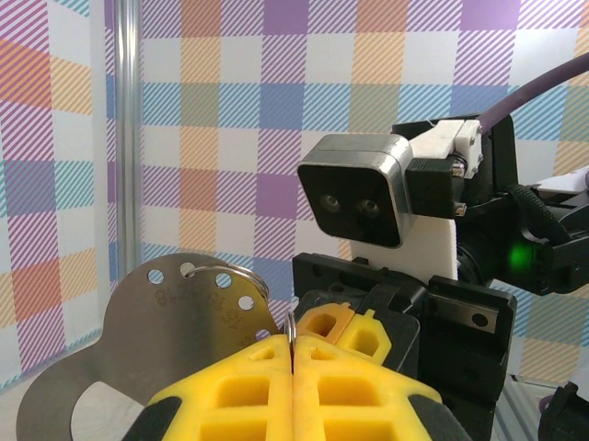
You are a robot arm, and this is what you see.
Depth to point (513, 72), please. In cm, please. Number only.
59.9
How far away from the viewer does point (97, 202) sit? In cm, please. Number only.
74.2
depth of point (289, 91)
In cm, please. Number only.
69.9
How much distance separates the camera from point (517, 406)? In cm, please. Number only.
57.1
